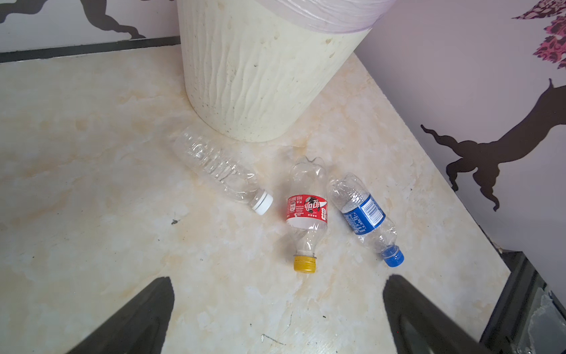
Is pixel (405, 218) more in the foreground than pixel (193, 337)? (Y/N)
N.
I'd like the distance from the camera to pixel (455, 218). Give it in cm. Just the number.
51.7
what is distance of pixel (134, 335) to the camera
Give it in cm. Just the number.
7.4
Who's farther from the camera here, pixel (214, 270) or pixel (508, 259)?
pixel (508, 259)
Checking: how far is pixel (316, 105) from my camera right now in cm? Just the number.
48.5
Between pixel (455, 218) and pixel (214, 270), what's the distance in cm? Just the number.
52.1
